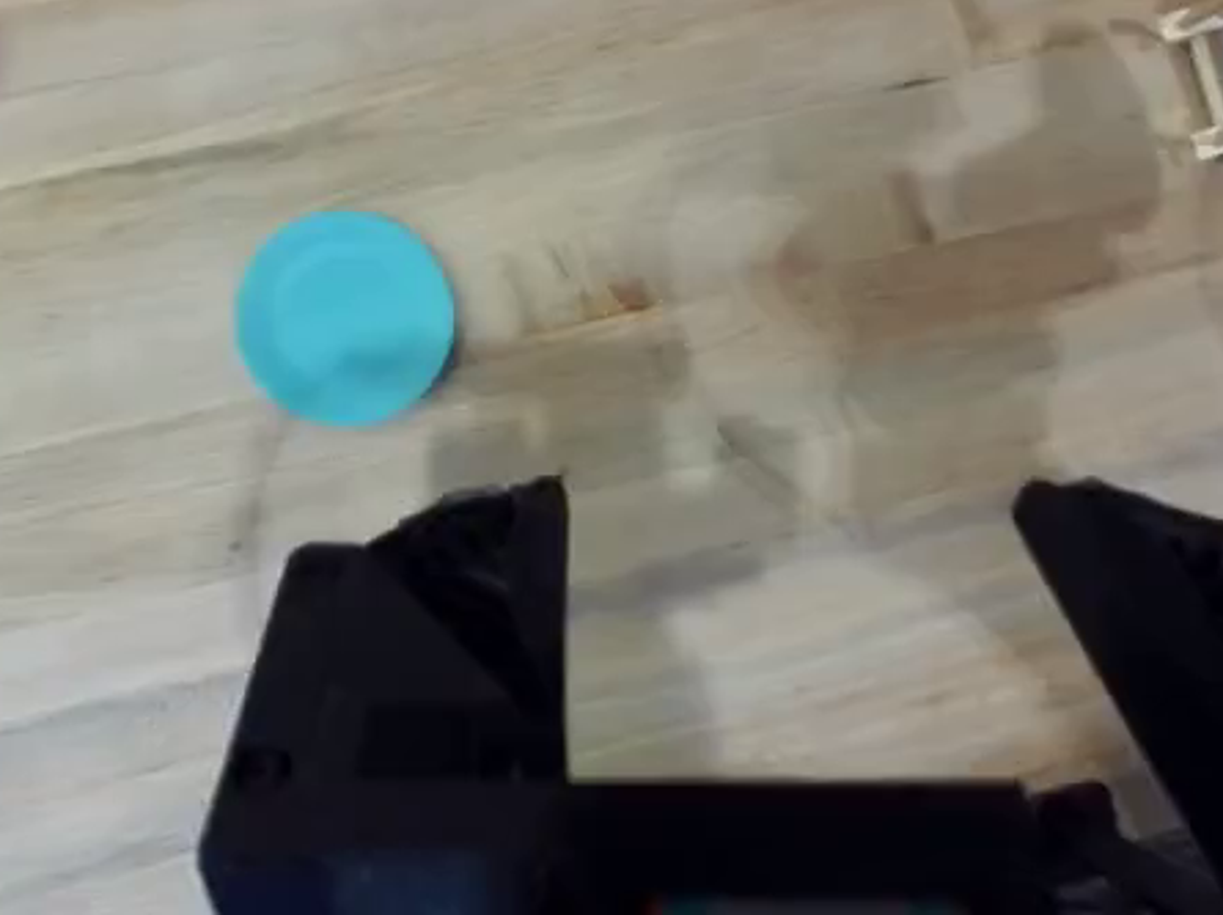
narrower than 0.24 m, the turquoise plate?
[1] No [2] Yes
2

Tell me the distance from the viewpoint to the turquoise plate.
[1] 0.317 m [2] 0.538 m
2

